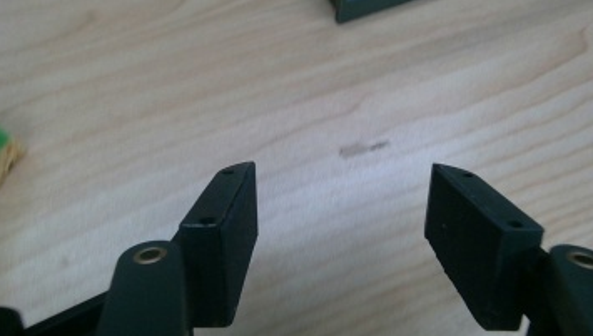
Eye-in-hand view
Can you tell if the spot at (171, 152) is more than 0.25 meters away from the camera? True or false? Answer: False.
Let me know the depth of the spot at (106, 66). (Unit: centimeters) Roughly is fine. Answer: 16
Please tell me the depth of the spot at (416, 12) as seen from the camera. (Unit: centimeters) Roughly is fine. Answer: 18
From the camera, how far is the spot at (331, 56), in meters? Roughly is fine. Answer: 0.17
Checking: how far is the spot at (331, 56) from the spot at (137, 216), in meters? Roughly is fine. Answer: 0.11
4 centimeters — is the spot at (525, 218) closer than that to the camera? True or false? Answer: False.
